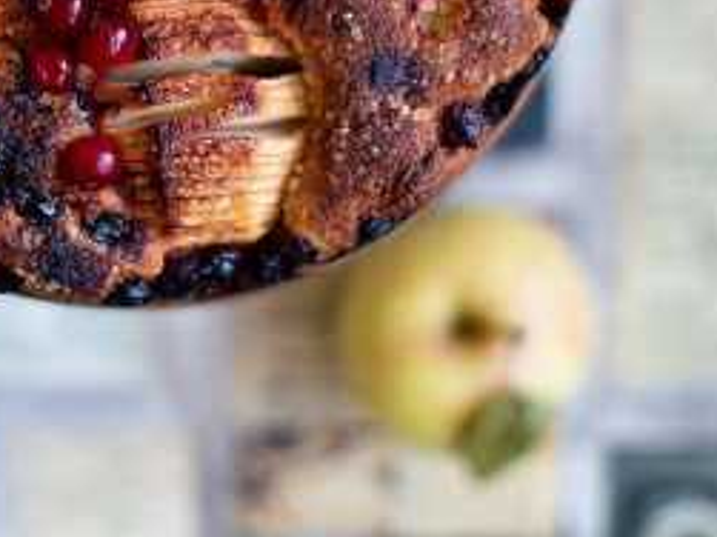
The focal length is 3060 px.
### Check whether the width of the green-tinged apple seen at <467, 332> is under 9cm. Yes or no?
Yes.

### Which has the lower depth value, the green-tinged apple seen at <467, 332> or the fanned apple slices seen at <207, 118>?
fanned apple slices

